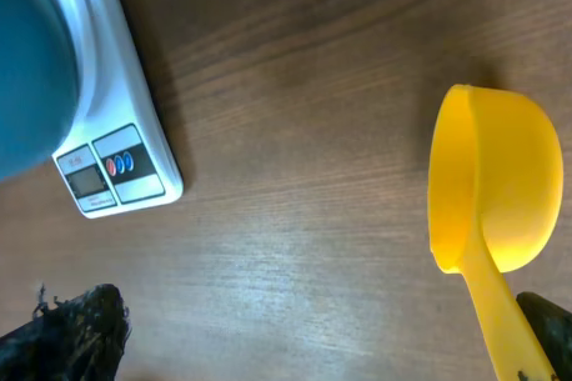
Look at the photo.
(1) Give the along-axis distance from the fingertip plane to the scale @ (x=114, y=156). In millimeters, please.
Solution: 211
(2) lateral offset of the yellow plastic scoop from the gripper fingers? In millimeters, please.
Solution: 52 to the right
(3) What left-right shift would put the TCP in line with the scale? In millimeters, please.
Solution: 160 to the left
(4) In the robot's wrist image, does the tool tip move up or down to aim at the yellow plastic scoop?
Solution: up
(5) In this picture, how far from the camera is the yellow plastic scoop? In millimeters, please.
Solution: 120
